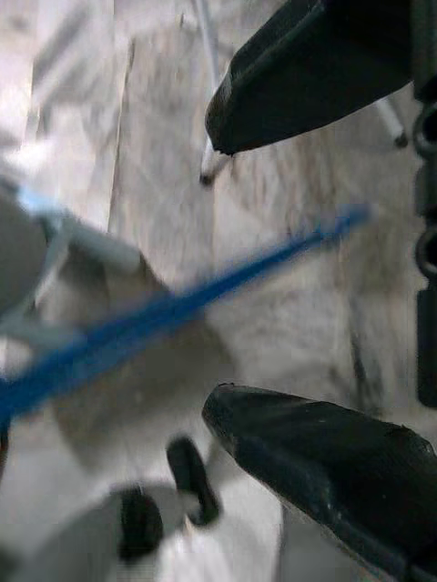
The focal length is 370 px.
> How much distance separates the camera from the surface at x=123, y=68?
Around 1126 mm.
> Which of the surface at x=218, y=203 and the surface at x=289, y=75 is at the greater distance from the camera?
The farther one is the surface at x=218, y=203.
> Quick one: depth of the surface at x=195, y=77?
It's 1051 mm away.
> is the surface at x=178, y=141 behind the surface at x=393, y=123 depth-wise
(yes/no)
yes
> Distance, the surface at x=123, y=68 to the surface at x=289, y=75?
I'd say 1268 mm.
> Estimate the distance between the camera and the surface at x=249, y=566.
Around 728 mm.
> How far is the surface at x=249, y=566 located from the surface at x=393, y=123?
I'd say 997 mm.
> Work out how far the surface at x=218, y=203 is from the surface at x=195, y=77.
Looks like 404 mm.
